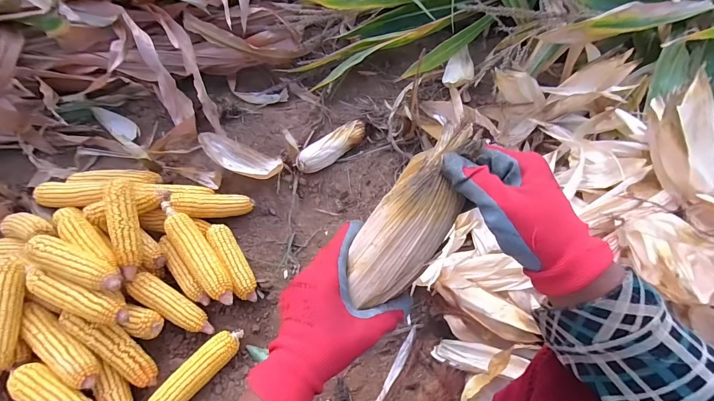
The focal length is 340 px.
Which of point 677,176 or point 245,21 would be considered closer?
point 677,176

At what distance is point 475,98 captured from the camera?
1.031 m

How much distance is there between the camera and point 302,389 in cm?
25.4

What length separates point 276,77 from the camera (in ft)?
3.557

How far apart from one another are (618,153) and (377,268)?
77.8cm

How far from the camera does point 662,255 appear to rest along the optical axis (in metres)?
0.491

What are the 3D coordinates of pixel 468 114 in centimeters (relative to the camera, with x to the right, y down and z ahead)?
(30.0, -23.1, 92.5)

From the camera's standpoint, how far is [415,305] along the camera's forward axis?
73.3 centimetres

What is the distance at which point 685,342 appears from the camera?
23.9cm

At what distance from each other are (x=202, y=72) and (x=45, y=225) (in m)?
0.555

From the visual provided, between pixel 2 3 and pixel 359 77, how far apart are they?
98.9 centimetres

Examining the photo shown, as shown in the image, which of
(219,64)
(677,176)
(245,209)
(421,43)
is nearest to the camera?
(677,176)

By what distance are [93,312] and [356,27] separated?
102.8 centimetres

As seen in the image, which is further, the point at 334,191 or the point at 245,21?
the point at 245,21

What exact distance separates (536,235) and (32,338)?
2.747 ft

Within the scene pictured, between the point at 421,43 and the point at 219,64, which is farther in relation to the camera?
the point at 421,43

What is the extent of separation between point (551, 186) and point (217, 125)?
2.889ft

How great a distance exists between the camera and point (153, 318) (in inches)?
25.93

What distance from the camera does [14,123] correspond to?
2.878 feet

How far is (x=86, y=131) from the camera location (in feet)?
3.115

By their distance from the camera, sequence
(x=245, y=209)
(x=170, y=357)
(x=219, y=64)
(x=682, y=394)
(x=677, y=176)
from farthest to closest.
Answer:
(x=219, y=64)
(x=245, y=209)
(x=170, y=357)
(x=677, y=176)
(x=682, y=394)

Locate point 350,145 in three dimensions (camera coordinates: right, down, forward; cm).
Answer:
(-1.7, -14.8, 92.0)

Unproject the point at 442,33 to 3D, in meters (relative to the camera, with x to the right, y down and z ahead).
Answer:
(0.283, -0.557, 1.143)
